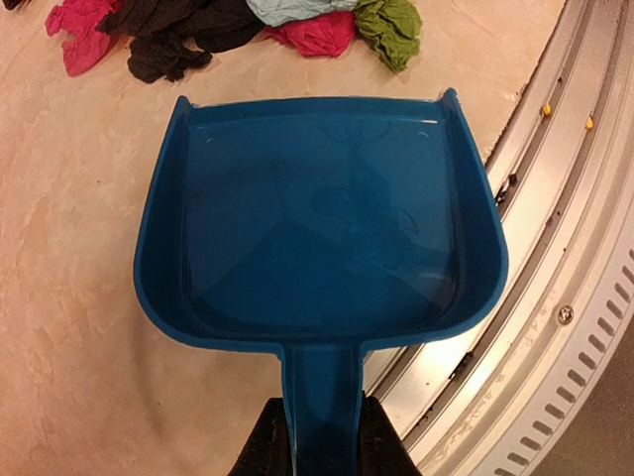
depth to the surface at (136, 86): 157 mm
depth to the surface at (45, 172): 158 mm
depth to the surface at (483, 447): 143 mm
depth to the surface at (373, 372): 149 mm
